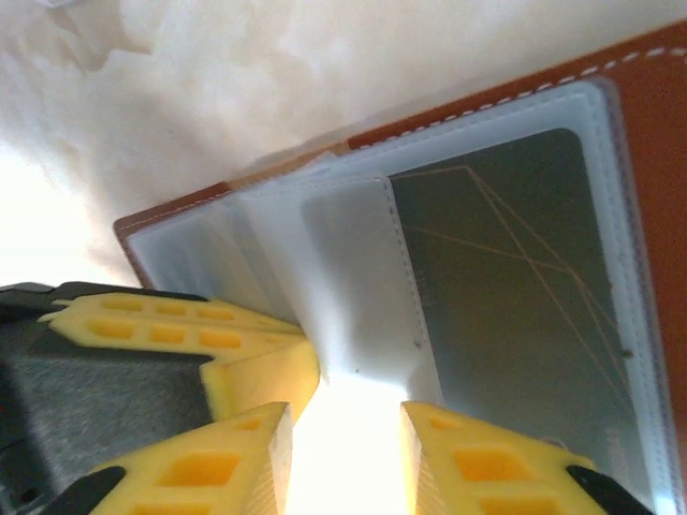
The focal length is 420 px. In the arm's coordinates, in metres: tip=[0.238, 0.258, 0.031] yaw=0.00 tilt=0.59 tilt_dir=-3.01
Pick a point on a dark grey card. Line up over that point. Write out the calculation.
Dark grey card: at (515, 291)
Spot straight below the gripper: (385, 371)
Gap right in the image ≈ 0.025 m
Gap up in the image ≈ 0.033 m
Image right, in the arm's axes = (cos(yaw), sin(yaw)) = (cos(0.00), sin(0.00)) = (1.000, 0.000)
Image up, in the arm's axes = (-sin(yaw), cos(yaw)) = (0.000, 1.000)
Move = gap right × image right + gap up × image up = 0.025 × (1.000, 0.000) + 0.033 × (0.000, 1.000) = (0.025, 0.033) m
Target = tip + move = (0.238, 0.258) + (0.025, 0.033) = (0.263, 0.291) m
Distance to move = √(0.025² + 0.033²) = 0.041 m
Already lined up (within 0.02 m)? 0.041 ≥ 0.02, so no
